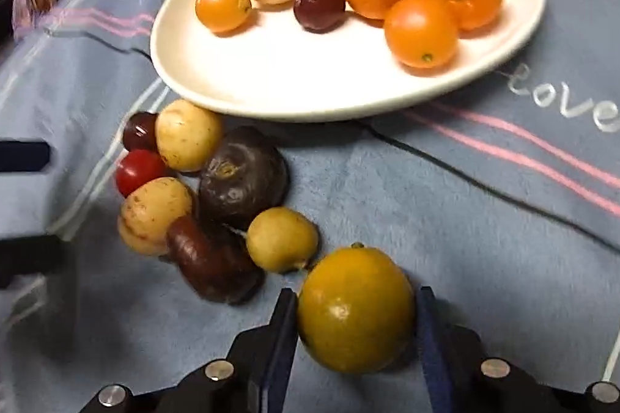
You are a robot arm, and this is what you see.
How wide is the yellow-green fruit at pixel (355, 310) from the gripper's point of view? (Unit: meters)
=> Roughly 0.036 m.
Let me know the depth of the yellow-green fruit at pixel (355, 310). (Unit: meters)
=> The yellow-green fruit at pixel (355, 310) sits about 0.105 m away.
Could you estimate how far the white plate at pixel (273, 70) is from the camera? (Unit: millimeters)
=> The camera is 205 mm from the white plate at pixel (273, 70).
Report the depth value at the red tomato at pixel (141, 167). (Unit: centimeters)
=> Looks like 17.1 cm.
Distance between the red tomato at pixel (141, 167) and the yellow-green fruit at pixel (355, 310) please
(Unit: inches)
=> Just about 5.5 in.
